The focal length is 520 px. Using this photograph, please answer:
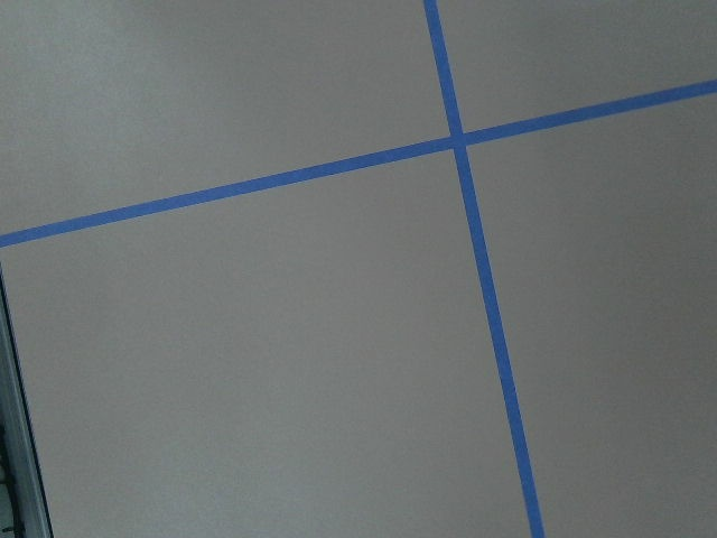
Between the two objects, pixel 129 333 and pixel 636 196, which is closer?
pixel 636 196

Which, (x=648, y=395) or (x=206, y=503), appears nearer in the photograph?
(x=648, y=395)

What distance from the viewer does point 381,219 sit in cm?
41.9

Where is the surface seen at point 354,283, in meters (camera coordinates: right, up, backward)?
(-0.004, -0.009, -0.421)

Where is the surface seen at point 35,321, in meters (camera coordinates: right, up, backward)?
(-0.276, -0.042, -0.443)

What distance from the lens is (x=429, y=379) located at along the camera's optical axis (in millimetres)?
417

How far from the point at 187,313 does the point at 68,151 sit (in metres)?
0.171

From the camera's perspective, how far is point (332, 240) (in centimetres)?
42.3

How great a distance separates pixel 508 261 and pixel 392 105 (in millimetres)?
155

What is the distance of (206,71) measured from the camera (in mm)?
430

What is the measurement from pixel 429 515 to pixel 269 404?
0.156 meters

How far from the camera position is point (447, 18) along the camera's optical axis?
41.4 cm

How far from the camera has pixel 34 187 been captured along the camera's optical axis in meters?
0.443

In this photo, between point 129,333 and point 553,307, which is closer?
point 553,307

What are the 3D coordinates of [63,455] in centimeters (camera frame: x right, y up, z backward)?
(-25.2, -15.6, -44.2)

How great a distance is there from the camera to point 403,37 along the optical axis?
0.417m

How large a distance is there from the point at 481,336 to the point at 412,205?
11.8 cm

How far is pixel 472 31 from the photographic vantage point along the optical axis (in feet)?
1.353

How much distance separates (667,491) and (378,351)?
0.815 feet

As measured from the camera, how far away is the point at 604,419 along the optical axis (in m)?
0.406

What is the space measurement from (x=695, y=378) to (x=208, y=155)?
1.390 feet
